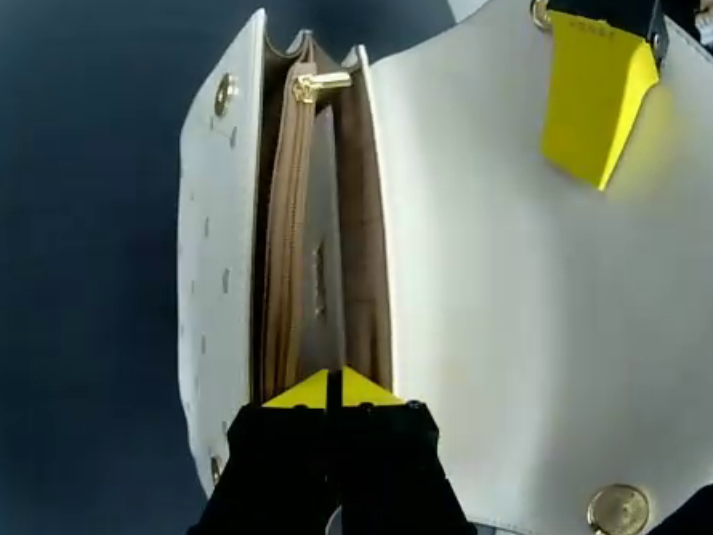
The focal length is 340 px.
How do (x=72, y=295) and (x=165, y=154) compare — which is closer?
(x=72, y=295)

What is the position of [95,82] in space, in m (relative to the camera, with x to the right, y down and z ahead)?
(-0.189, -0.132, 0.165)

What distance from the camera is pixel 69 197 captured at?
0.159 m

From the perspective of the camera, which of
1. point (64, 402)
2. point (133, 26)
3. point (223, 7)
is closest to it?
point (64, 402)

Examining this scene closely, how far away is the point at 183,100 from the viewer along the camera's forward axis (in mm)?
200

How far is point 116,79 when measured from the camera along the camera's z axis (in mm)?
173

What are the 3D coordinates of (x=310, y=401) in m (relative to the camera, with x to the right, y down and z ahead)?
(-0.012, 0.037, 0.088)

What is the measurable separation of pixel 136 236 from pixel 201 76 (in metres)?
0.130

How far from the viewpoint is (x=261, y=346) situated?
101 millimetres

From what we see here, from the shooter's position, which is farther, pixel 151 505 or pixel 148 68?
pixel 148 68

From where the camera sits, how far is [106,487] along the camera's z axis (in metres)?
0.149

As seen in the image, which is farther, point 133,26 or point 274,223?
point 133,26

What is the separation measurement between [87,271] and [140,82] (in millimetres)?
141

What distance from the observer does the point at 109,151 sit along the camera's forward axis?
173mm

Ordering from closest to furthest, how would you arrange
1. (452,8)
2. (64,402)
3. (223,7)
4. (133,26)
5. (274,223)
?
(274,223), (64,402), (133,26), (223,7), (452,8)

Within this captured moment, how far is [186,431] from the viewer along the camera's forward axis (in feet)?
0.606

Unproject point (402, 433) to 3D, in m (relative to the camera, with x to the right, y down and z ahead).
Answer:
(0.011, 0.039, 0.074)

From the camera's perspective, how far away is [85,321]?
16.1 cm

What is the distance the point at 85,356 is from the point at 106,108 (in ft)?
0.558

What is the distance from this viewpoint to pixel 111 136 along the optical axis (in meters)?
0.173

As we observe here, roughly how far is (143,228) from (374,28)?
0.971 feet

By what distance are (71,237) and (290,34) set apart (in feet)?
0.797

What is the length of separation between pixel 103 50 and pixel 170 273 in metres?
0.188
